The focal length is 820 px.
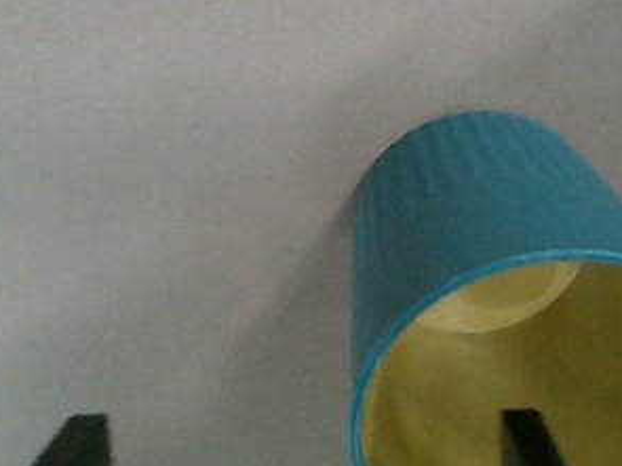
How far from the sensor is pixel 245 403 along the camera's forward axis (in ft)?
0.906

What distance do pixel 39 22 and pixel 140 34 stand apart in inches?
1.09

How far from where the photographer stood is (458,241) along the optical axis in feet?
0.557

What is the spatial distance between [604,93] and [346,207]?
8.2cm

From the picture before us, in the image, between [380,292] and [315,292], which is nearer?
[380,292]

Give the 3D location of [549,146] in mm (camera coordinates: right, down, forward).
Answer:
(63, -23, 210)

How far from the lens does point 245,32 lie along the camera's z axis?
223mm

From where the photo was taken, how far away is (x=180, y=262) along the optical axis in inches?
10.04

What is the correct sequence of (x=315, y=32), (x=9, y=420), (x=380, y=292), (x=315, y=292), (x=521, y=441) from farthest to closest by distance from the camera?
(x=9, y=420) > (x=315, y=292) > (x=315, y=32) > (x=380, y=292) > (x=521, y=441)

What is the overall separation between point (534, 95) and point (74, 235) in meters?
0.143

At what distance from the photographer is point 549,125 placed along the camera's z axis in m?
0.233

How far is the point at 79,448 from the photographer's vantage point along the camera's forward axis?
145 millimetres

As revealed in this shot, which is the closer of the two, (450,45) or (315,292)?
(450,45)

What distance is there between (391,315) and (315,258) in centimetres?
8.9

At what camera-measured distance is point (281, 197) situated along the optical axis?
0.245 metres

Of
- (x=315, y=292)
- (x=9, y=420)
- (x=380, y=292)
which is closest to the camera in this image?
(x=380, y=292)

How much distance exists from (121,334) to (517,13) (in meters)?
0.156

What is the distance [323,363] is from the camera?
0.268m

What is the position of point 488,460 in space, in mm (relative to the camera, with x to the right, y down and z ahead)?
(44, 56, 209)

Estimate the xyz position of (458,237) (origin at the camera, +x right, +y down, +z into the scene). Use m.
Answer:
(0.031, 0.001, 0.171)

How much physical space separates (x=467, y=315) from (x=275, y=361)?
0.064 m

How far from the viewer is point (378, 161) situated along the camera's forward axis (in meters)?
0.233

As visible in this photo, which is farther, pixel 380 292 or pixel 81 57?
pixel 81 57
